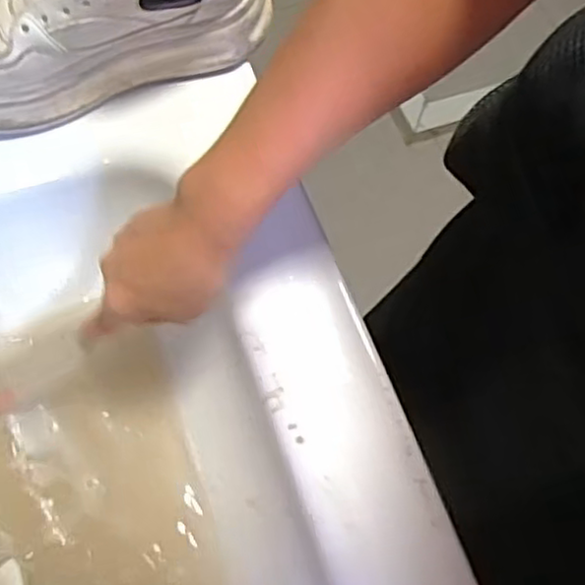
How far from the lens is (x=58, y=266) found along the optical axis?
0.516m

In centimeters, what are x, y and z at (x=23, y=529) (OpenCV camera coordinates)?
(-19.1, 16.7, 48.2)

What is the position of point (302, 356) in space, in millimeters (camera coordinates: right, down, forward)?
(5, 39, 443)

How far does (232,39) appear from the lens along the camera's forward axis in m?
0.476

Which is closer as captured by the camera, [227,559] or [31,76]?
[31,76]

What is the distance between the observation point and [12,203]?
0.475 m

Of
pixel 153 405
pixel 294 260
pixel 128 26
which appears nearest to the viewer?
pixel 128 26

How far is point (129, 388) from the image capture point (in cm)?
51.8

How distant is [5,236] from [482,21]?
1.190 ft

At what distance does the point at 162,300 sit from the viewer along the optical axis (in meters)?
0.389

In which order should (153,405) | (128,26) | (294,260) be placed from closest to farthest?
(128,26), (294,260), (153,405)

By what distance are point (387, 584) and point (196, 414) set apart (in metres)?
0.172

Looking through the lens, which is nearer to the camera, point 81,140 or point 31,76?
point 31,76

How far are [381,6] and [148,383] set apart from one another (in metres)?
0.335

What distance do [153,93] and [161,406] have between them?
23.8 centimetres

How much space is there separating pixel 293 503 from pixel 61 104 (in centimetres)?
31.7

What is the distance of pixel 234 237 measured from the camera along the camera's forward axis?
0.367 m

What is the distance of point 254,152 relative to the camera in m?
0.345

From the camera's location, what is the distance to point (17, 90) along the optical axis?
0.427m

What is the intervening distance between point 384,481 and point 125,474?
0.639 feet

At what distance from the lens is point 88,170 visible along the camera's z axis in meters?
0.484

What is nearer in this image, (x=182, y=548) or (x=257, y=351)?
(x=257, y=351)

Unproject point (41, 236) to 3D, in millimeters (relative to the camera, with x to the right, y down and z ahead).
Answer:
(-192, -42, 499)
